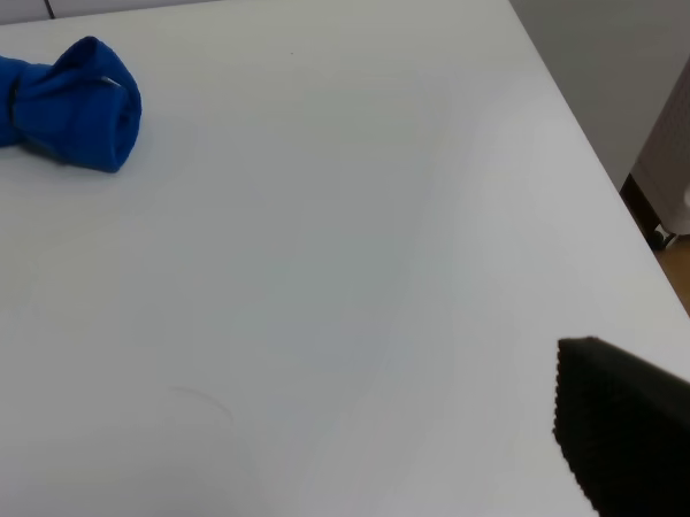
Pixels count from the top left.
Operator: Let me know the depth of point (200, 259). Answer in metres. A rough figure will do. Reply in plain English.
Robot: The camera sees point (200, 259) at a depth of 0.40 m.
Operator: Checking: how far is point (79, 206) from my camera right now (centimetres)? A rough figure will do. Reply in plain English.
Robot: From the lens, point (79, 206) is about 43 cm away.
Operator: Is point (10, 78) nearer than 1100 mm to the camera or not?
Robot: yes
